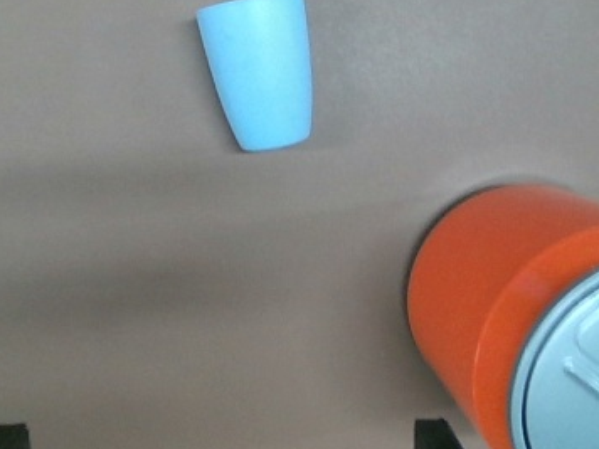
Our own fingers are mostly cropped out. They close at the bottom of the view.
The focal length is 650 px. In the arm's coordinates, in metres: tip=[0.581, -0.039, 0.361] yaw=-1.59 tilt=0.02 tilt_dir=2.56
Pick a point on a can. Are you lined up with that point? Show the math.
Can: at (514, 293)
Going straight down, the gripper lands at: (252, 210)
Error right in the image ≈ 0.147 m
Error up in the image ≈ -0.023 m
Image right, in the arm's axes = (cos(yaw), sin(yaw)) = (cos(-1.59), sin(-1.59)) = (-0.019, -1.000)
Image up, in the arm's axes = (-sin(yaw), cos(yaw)) = (1.000, -0.019)
Move = error right × image right + error up × image up = 0.147 × (-0.019, -1.000) + (-0.023) × (1.000, -0.019) = (-0.026, -0.147) m
Goal = tip + move = (0.581, -0.039) + (-0.026, -0.147) = (0.555, -0.186) m
Distance to move = √((-0.026)² + (-0.147)²) = 0.149 m
Lined up (within 0.02 m)? 0.149 ≥ 0.02, so no
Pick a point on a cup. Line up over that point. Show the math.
Cup: at (258, 69)
Going straight down, the gripper lands at: (252, 210)
Error right in the image ≈ 0.007 m
Error up in the image ≈ 0.106 m
Image right, in the arm's axes = (cos(yaw), sin(yaw)) = (cos(-1.59), sin(-1.59)) = (-0.019, -1.000)
Image up, in the arm's axes = (-sin(yaw), cos(yaw)) = (1.000, -0.019)
Move = error right × image right + error up × image up = 0.007 × (-0.019, -1.000) + 0.106 × (1.000, -0.019) = (0.106, -0.009) m
Goal = tip + move = (0.581, -0.039) + (0.106, -0.009) = (0.687, -0.048) m
Distance to move = √(0.106² + (-0.009)²) = 0.106 m
Already lined up (within 0.02 m)? 0.106 ≥ 0.02, so no
